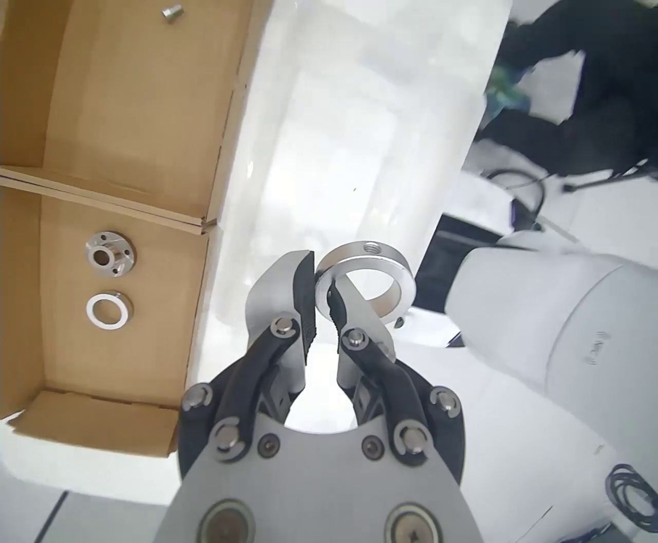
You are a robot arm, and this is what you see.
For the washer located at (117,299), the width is 60 millimetres.
